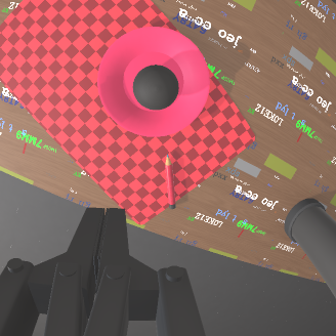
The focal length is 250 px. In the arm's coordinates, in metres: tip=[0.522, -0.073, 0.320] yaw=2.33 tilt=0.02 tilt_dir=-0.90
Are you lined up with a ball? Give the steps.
Ball: pixel (156, 87)
Going straight down, the gripper lands at: (129, 115)
Error right in the image ≈ 0.031 m
Error up in the image ≈ 0.041 m
Image right, in the arm's axes = (cos(yaw), sin(yaw)) = (cos(2.33), sin(2.33)) = (-0.688, 0.725)
Image up, in the arm's axes = (-sin(yaw), cos(yaw)) = (-0.725, -0.688)
Move = error right × image right + error up × image up = 0.031 × (-0.688, 0.725) + 0.041 × (-0.725, -0.688) = (-0.051, -0.006) m
Goal = tip + move = (0.522, -0.073) + (-0.051, -0.006) = (0.471, -0.079) m
Length of the move = √((-0.051)² + (-0.006)²) = 0.051 m
Lined up (within 0.02 m)? 0.051 ≥ 0.02, so no
